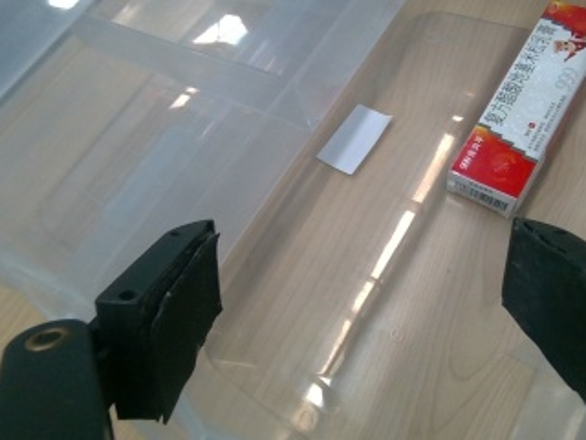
measured depth of pixel (350, 37)	31.9 centimetres.
label pixel	(354, 138)
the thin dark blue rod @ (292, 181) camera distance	No thin dark blue rod in this image.
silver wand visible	N.
